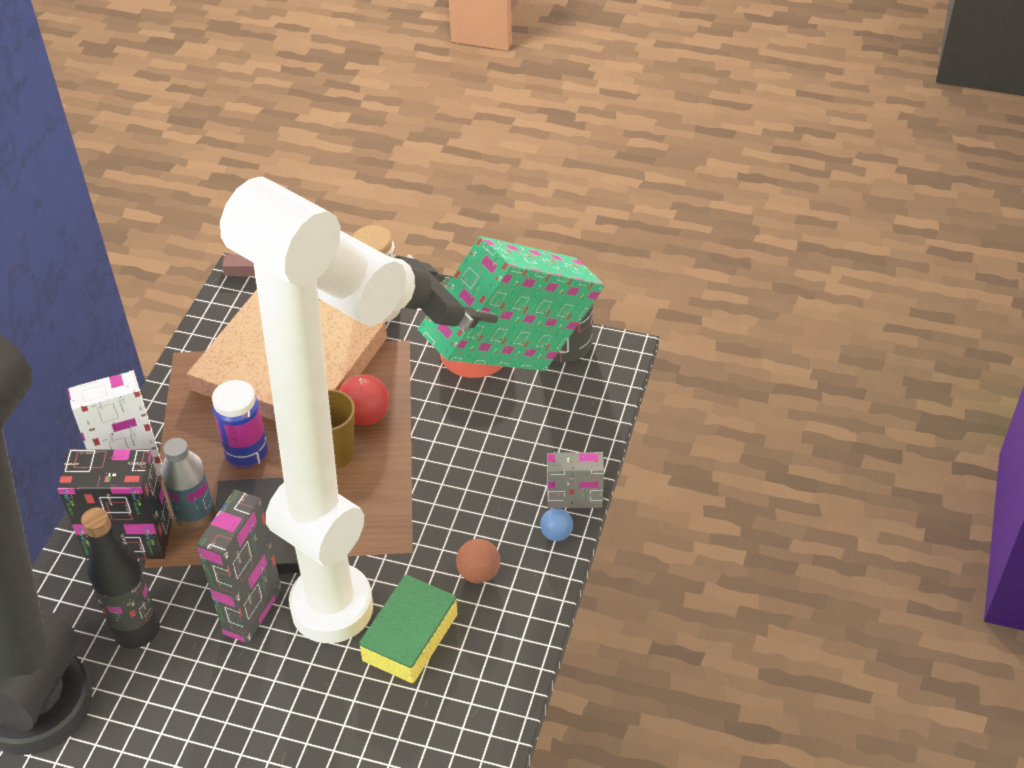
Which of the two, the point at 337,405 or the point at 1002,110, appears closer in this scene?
the point at 337,405

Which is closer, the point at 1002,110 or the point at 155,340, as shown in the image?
the point at 155,340

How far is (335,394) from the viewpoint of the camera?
202.2 centimetres

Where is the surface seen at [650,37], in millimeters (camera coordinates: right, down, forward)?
(352, -881, 3784)

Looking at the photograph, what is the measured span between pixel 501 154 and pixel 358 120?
0.370 m

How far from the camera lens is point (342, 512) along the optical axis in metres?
1.711

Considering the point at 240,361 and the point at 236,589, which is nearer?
the point at 236,589

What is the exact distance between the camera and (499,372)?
2.165 m

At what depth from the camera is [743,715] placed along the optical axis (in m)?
2.489

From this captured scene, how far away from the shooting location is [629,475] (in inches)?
111.65

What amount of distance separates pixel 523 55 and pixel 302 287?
2.405 metres

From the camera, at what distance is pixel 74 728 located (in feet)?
5.831

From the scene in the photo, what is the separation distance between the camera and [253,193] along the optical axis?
1.423 meters

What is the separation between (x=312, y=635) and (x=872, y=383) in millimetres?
1521

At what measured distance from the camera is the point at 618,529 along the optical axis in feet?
9.026

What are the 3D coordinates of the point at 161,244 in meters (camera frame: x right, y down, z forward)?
(-0.776, -0.309, 3.298)

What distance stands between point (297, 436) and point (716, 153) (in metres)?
2.080

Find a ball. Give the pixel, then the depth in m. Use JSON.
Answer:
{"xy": [478, 561], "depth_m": 1.879}
